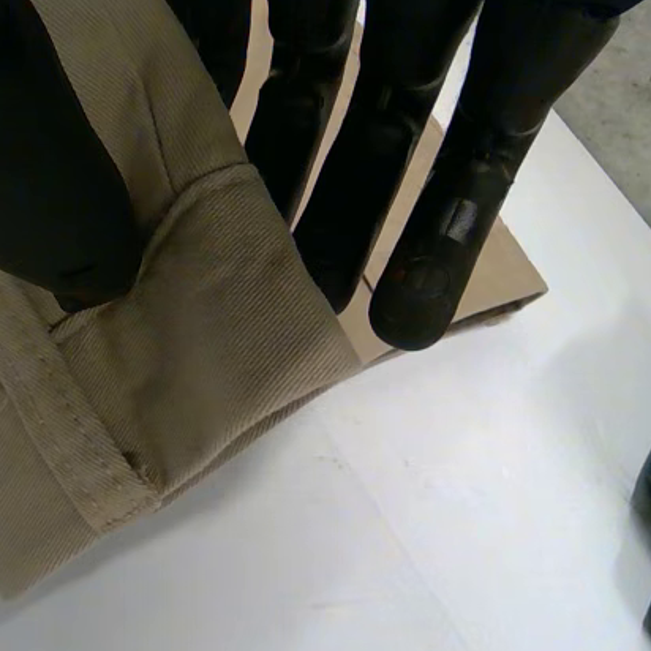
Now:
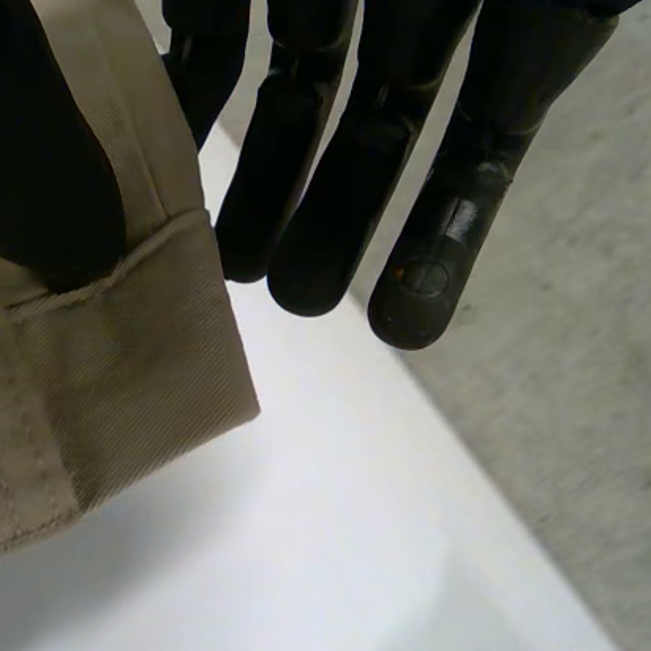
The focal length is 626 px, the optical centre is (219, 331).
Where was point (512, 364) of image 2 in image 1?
out of view
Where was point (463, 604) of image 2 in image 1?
[641, 333]
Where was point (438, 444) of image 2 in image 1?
[621, 219]
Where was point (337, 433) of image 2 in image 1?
[529, 195]
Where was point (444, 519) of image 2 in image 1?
[626, 273]
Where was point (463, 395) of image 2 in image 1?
out of view
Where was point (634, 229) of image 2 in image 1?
out of view
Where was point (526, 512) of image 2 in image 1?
out of view
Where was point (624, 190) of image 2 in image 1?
out of view
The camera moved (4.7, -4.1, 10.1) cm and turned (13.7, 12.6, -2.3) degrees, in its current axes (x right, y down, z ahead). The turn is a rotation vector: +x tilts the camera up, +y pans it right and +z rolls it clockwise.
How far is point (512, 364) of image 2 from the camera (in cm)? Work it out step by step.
Match in image 1: out of view, so can't triangulate
Estimated depth ~ 54.3 cm
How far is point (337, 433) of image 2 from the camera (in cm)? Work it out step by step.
Match in image 1: (529, 195)
Lens distortion: small
Without the rotation = (529, 195) rotated by (-13.7, -12.6, 2.3) degrees = (369, 360)
Shift in y = 360 - 433 = -73 px
Pixels from centre = 360 - 331 = 29 px
Depth = (focal length * move down - pixels from centre * move ahead) / shift = (626 * (-4.1) - 29 * 10.1) / (-73) = (-2566.6 - 292.9) / (-73) = -2859.5 / (-73) = 39.2 cm
